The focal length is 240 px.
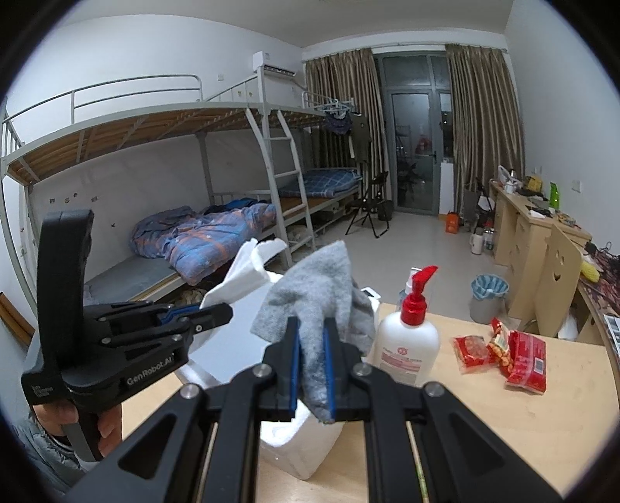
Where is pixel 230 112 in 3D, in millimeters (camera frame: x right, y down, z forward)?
(-628, -1192, 1520)

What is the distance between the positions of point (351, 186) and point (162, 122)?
2593 mm

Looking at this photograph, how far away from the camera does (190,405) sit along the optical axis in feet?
0.19

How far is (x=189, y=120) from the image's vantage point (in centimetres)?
147.0

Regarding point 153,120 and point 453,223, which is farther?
point 453,223

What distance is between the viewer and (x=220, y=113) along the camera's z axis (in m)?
1.48

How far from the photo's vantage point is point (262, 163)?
296.3 cm

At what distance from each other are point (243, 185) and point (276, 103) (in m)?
1.41

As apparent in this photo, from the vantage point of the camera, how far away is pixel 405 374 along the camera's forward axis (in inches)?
9.68

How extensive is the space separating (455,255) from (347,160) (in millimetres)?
2248

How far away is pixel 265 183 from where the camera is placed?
3.08 metres

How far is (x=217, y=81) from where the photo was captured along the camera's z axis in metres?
2.05

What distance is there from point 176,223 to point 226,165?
112.4 cm

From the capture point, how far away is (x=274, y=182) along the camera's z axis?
5.451 feet

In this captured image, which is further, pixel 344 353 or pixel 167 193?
pixel 167 193

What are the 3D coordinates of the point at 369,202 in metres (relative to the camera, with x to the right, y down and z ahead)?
(0.725, -0.741, 2.779)

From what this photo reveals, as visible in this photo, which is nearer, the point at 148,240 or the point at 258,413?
the point at 258,413
